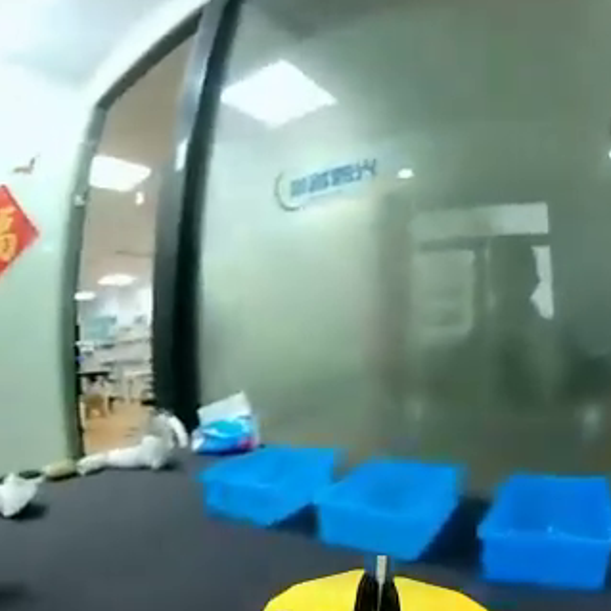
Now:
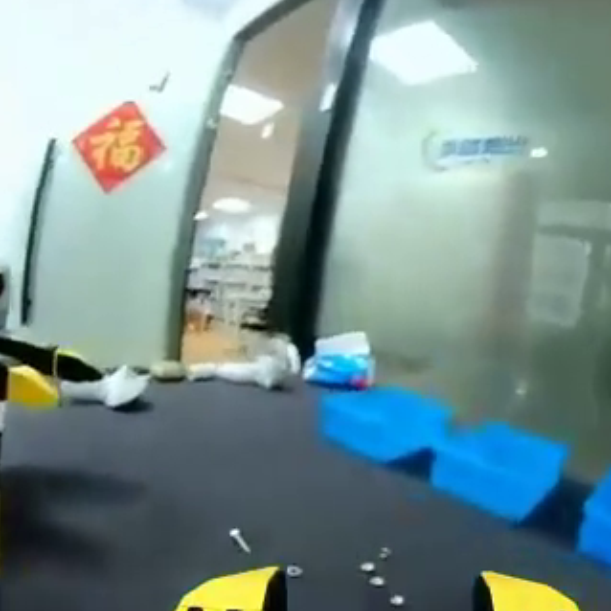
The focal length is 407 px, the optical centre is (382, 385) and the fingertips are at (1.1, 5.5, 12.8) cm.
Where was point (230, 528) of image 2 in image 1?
out of view
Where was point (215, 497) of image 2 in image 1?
[113, 595]
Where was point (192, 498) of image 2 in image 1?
[92, 600]
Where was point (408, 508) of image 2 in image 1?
[300, 569]
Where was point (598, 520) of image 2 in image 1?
[499, 540]
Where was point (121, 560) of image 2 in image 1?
out of view
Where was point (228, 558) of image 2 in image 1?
out of view
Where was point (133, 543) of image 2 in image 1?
out of view
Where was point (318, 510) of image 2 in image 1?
[208, 591]
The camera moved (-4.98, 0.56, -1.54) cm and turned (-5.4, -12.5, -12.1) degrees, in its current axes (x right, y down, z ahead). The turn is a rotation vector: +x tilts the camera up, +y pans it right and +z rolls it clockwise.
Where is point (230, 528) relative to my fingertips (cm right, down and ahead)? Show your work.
Same point in image 1: out of view, so can't triangulate
Estimated depth ≈ 29.0 cm
Right of the camera ≈ -11.9 cm
Down from the camera ≈ 11.3 cm
Offset = (right, down, depth) - fingertips = (-11.9, 11.3, 29.0) - (1.1, 5.5, 12.8) = (-13.0, 5.8, 16.2) cm
Between the fingers? no
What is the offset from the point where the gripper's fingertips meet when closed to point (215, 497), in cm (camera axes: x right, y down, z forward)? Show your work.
Same point in image 1: (113, 595)
Lens distortion: too large to triangulate
Estimated depth ≈ 33.1 cm
Right of the camera ≈ -14.9 cm
Down from the camera ≈ 10.0 cm
Offset = (right, down, depth) - fingertips = (-14.9, 10.0, 33.1) - (1.1, 5.5, 12.8) = (-16.0, 4.5, 20.3) cm
Between the fingers? no
